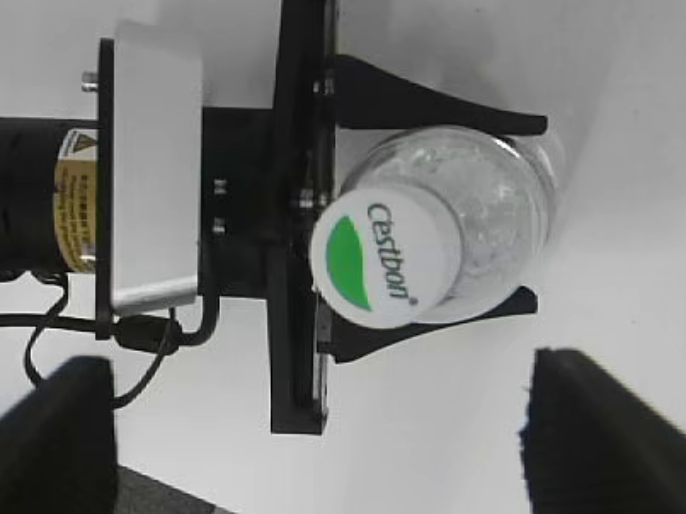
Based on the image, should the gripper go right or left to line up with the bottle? right
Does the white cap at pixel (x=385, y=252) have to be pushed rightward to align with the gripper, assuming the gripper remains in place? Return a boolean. false
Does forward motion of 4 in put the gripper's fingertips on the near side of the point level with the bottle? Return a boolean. false
